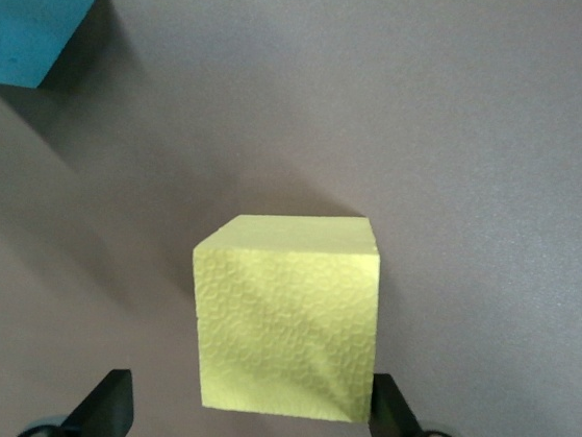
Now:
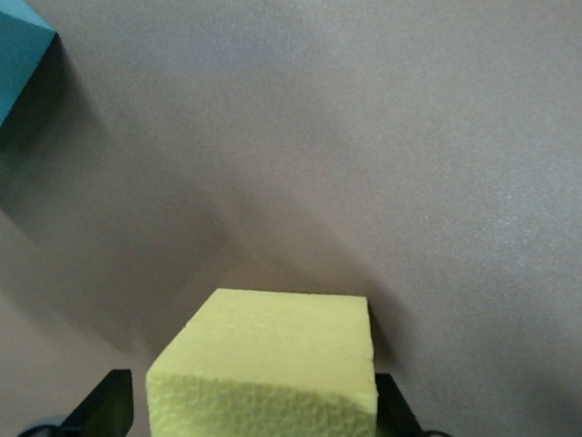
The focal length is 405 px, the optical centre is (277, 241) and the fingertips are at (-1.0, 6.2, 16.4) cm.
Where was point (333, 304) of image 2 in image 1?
[340, 220]
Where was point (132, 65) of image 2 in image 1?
[169, 14]
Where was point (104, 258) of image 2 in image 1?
[137, 185]
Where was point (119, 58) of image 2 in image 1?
[158, 8]
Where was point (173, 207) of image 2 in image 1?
[200, 139]
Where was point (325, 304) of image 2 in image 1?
[333, 220]
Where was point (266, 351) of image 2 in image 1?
[286, 237]
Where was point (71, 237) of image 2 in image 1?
[108, 167]
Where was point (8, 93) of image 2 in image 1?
[62, 35]
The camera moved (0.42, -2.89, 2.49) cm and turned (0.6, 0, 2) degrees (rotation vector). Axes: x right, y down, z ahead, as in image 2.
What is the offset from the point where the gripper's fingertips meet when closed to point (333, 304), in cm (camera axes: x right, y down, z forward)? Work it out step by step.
Same point in image 1: (340, 220)
Lens distortion: small
Without the rotation = (340, 220) rotated by (-0.6, 0, -2) degrees = (339, 222)
Shift in y = 222 - 304 = -82 px
Pixels from centre = 222 - 241 = -19 px
Depth = (focal length × move down - pixels from centre × move ahead) / shift = (405 × (-2.89) - (-19) × 2.49) / (-82) = (-1170.45 - (-47.31)) / (-82) = -1123.14 / (-82) = 13.7 cm
Right of the camera = (x - centre x) × depth / focal length = (333 - 277) × 13.7 / 405 = 1.9 cm
Down from the camera = (y - centre y) × depth / focal length = (304 - 241) × 13.7 / 405 = 2.1 cm
From the fingertips = (right, down, depth) - fingertips = (1.9, 2.1, 13.7) - (-1.0, 6.2, 16.4) = (2.9, -4.1, -2.7) cm
Would the fingertips close on that exact spot? no
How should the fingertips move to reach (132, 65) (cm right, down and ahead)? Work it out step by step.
Same point in image 1: (169, 14)
Lens distortion: small
Without the rotation = (169, 14) rotated by (-0.6, 0, -2) degrees = (162, 23)
Shift in y = 23 - 65 = -42 px
Pixels from centre = 23 - 241 = -218 px
Depth = (focal length × move down - pixels from centre × move ahead) / shift = (405 × (-2.89) - (-218) × 2.49) / (-42) = (-1170.45 - (-542.82)) / (-42) = -627.63 / (-42) = 14.9 cm
Right of the camera = (x - centre x) × depth / focal length = (132 - 277) × 14.9 / 405 = -5.3 cm
Down from the camera = (y - centre y) × depth / focal length = (65 - 241) × 14.9 / 405 = -6.5 cm
From the fingertips = (right, down, depth) - fingertips = (-5.3, -6.5, 14.9) - (-1.0, 6.2, 16.4) = (-4.3, -12.7, -1.5) cm
Would the fingertips close on that exact spot? no
